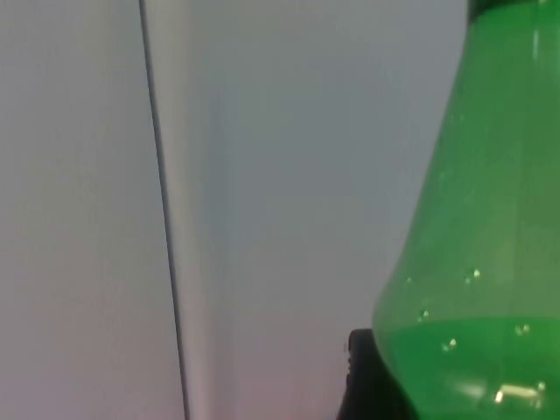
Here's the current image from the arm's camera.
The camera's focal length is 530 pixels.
| 3D distance between point (321, 60) and point (15, 139) (mm) | 149 |
| true distance point (8, 261) to point (159, 112) (mm) | 85 |
| point (421, 156) depth from viewpoint (mm) | 334 |
| depth margin point (225, 73) over point (8, 261) (mm) | 37 |
| sensor-to-point (15, 139) distance (mm) | 203 |
